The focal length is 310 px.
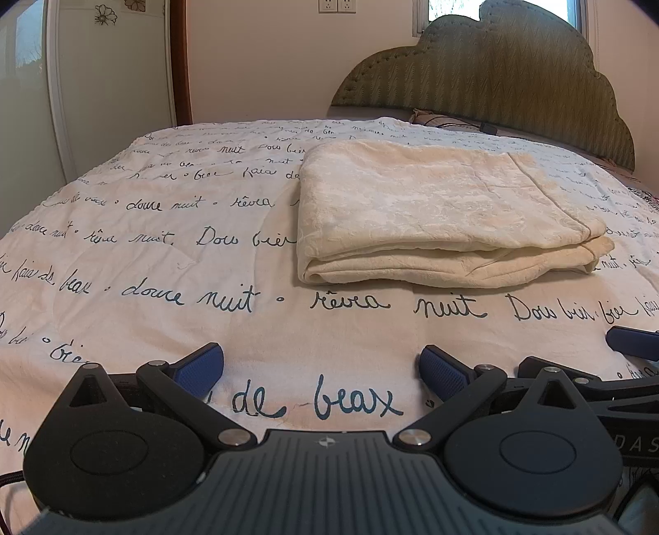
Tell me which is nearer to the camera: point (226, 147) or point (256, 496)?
point (256, 496)

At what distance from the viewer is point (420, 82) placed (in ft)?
4.04

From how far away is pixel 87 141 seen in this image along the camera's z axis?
0.73m

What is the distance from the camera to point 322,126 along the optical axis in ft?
1.96

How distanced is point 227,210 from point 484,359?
0.24 metres

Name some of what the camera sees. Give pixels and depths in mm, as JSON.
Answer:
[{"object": "cream towel", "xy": [436, 218], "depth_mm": 200}, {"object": "pillow", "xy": [445, 119], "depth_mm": 1120}, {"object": "white bedspread", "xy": [165, 254], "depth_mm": 215}]

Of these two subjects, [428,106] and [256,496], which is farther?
[428,106]

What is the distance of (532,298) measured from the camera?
18.1cm

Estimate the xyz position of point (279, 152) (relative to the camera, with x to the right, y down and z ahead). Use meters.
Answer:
(-0.068, -0.179, 0.417)

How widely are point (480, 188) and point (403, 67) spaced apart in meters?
1.31

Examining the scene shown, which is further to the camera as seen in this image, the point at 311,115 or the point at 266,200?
the point at 311,115

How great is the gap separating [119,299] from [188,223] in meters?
0.10

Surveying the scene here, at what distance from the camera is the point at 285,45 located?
117.1 centimetres

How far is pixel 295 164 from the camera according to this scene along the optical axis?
371 millimetres

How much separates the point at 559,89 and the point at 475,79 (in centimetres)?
58.5

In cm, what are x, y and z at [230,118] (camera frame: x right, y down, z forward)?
(-49.7, -81.3, 139.0)

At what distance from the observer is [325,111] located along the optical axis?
137.4 cm

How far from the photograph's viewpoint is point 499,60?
3.623ft
